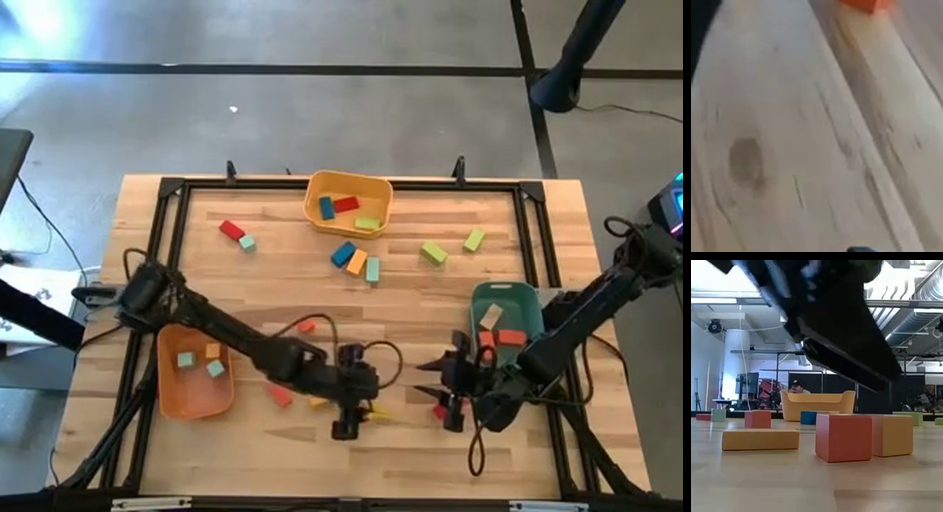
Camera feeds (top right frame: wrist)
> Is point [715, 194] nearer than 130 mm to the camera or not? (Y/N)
N
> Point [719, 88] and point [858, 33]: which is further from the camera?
Point [858, 33]
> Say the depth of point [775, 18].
343 mm
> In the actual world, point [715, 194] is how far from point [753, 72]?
85 mm
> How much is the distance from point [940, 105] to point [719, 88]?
117 mm
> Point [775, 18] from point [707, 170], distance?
123 mm
